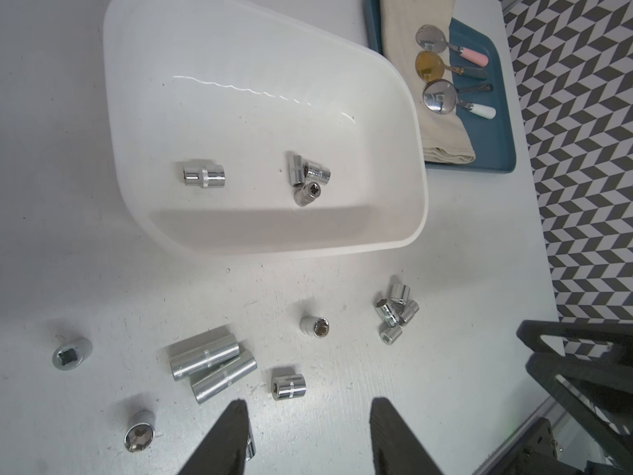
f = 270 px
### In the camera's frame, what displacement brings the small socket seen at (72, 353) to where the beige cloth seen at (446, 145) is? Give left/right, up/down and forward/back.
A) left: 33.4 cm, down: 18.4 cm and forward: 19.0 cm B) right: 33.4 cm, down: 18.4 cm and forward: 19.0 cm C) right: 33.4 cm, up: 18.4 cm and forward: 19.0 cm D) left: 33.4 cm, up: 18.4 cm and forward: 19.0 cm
C)

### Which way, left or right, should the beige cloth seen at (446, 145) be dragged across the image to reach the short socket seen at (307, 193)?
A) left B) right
A)

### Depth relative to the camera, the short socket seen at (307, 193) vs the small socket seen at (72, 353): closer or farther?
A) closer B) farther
B)

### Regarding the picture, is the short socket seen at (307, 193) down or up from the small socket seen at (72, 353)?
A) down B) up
B)

